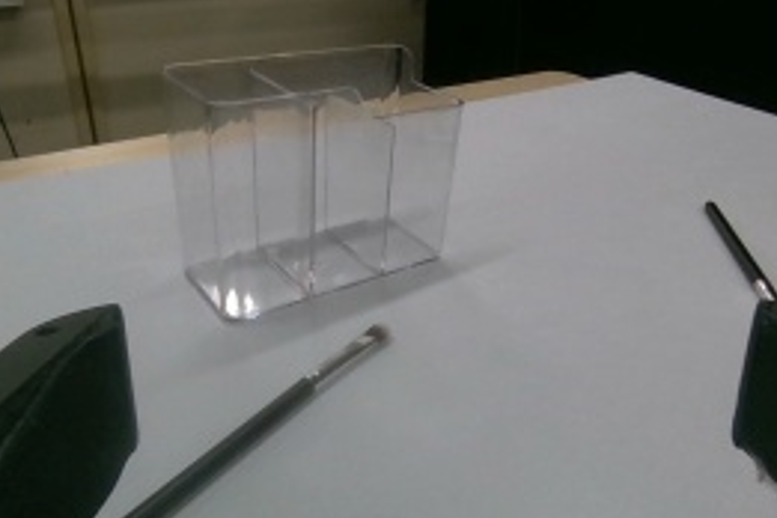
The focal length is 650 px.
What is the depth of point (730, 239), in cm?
37.8
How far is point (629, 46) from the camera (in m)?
1.304
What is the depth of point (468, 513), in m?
0.210
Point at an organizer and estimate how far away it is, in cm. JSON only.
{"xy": [314, 138], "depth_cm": 26.4}
